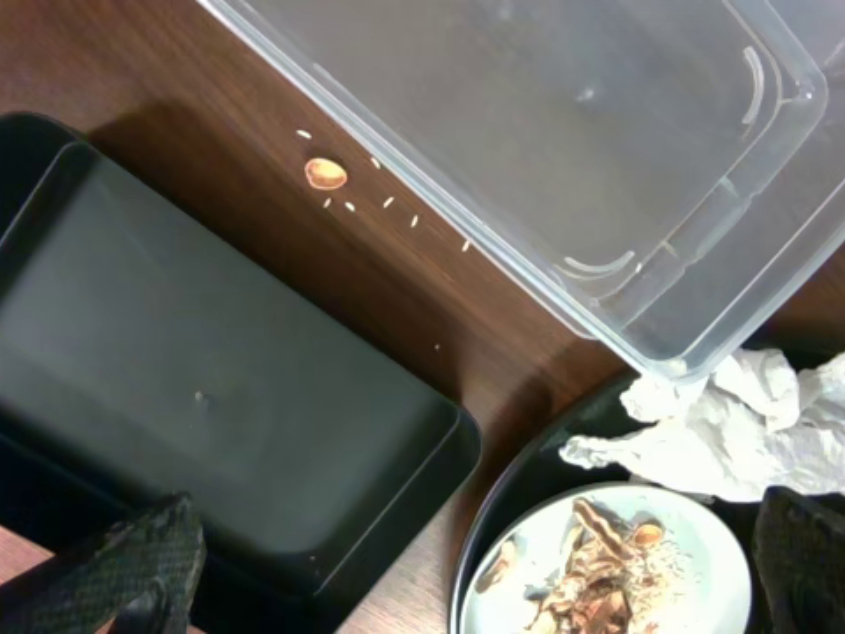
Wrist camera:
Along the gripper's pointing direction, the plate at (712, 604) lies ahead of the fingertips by 17.8 cm.
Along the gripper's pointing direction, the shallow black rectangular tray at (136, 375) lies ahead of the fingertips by 19.5 cm.
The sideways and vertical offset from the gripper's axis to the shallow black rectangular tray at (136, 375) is 19.1 cm left and 9.4 cm down.
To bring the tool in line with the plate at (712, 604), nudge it right.
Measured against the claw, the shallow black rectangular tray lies left.
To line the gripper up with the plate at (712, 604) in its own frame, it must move 25.7 cm down.
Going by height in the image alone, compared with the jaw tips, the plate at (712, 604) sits lower.
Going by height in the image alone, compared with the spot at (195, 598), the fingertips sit higher.
